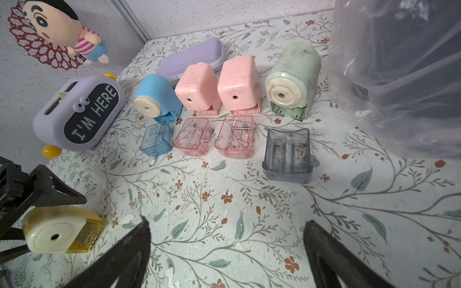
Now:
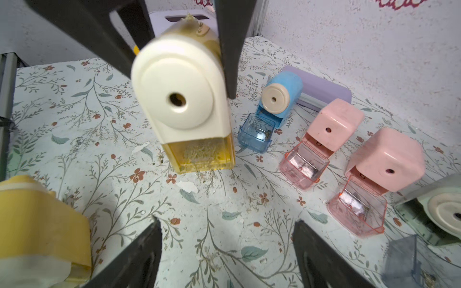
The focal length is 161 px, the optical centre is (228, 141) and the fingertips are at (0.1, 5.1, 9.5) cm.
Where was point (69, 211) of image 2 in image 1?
out of view
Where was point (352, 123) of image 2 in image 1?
[195, 83]
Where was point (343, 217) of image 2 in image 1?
[236, 151]
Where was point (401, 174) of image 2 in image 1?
[240, 94]
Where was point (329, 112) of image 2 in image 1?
[178, 88]
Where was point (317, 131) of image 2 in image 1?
[187, 105]
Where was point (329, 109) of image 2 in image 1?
[179, 85]
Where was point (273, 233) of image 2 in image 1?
[190, 204]
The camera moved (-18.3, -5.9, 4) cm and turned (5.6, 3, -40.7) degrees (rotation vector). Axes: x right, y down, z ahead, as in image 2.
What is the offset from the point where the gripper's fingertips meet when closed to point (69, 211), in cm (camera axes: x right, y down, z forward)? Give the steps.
In image 1: out of view, so can't triangulate
Estimated depth ≈ 15.1 cm
Right of the camera ≈ -15.0 cm
Down from the camera ≈ 6.2 cm
Offset = (right, down, depth) − fingertips = (-15.0, 6.2, 15.1) − (0.1, 5.1, 9.5) = (-15.1, 1.1, 5.6) cm
Would closing now pinch that exact spot? no
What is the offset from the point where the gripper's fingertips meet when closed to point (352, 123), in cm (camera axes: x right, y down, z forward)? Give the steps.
In image 1: (195, 83)
Lens distortion: small
Without the rotation = (195, 83) rotated by (-5.6, -3, 40.7) degrees = (228, 89)
Parallax in x = 228 − 352 = -124 px
Pixels from centre = 228 − 228 = 0 px
Depth = (focal length × move right − pixels from centre × move ahead) / parallax = (161 × (-18.3) − 0 × 4) / (-124) = (-2946.3 − 0) / (-124) = -2946.3 / (-124) = 23.8 cm
Right of the camera ≈ 18.4 cm
Down from the camera ≈ -2.4 cm
Offset = (right, down, depth) − fingertips = (18.4, -2.4, 23.8) − (0.1, 5.1, 9.5) = (18.3, -7.5, 14.3) cm
Would closing now pinch that exact spot? no
